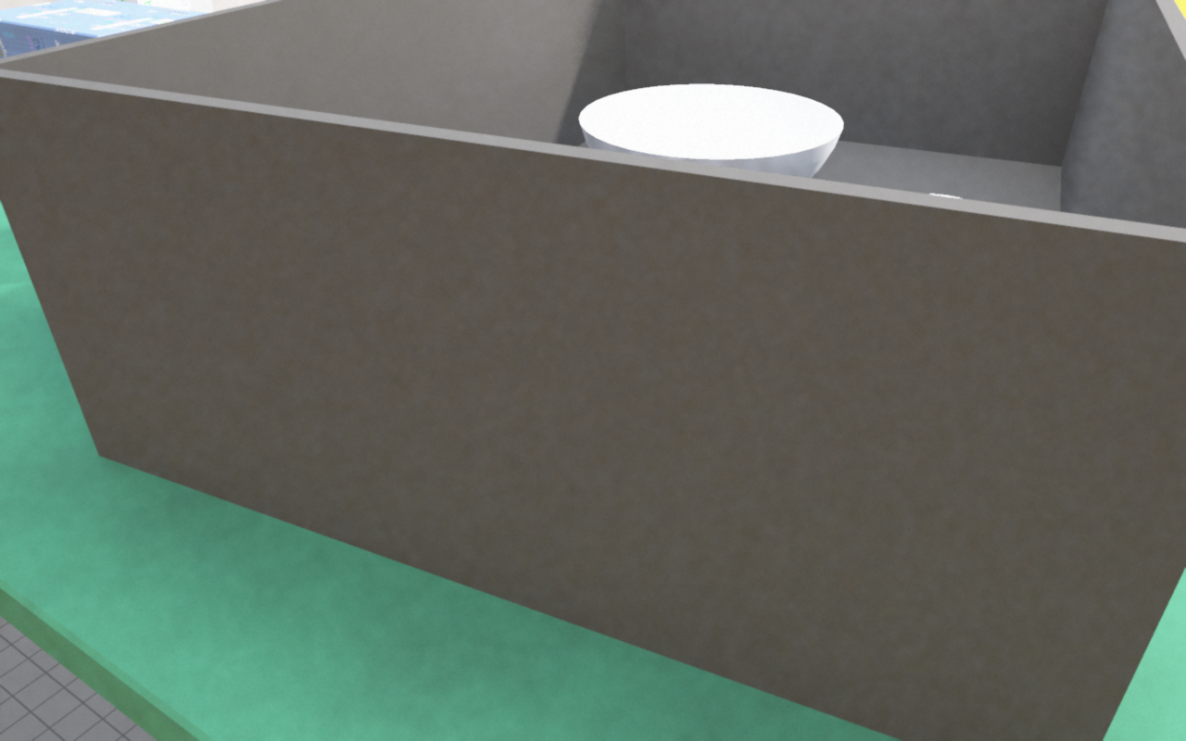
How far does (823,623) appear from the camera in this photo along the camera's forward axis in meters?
0.259

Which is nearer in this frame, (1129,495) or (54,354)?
(1129,495)

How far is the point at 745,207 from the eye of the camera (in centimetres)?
20.5

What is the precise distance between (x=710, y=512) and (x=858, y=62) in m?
0.596

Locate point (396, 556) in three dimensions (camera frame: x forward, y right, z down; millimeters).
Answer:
(335, -76, 71)

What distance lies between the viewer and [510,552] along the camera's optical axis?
1.000 ft

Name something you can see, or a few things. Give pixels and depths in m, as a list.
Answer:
- bowl [716,127]: 0.699 m

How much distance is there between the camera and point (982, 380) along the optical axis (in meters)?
0.201

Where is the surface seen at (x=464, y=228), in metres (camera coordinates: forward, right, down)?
(0.244, -0.036, -0.040)

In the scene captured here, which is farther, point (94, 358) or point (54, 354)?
point (54, 354)

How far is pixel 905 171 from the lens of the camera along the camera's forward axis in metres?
0.701

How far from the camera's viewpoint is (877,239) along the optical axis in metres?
0.196

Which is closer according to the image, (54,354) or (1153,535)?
(1153,535)

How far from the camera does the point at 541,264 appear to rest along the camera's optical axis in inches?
9.40

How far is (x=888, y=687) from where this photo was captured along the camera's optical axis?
0.855 ft

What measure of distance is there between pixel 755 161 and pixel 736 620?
34.7cm

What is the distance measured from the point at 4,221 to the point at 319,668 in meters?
0.525

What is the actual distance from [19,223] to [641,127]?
46.0 centimetres
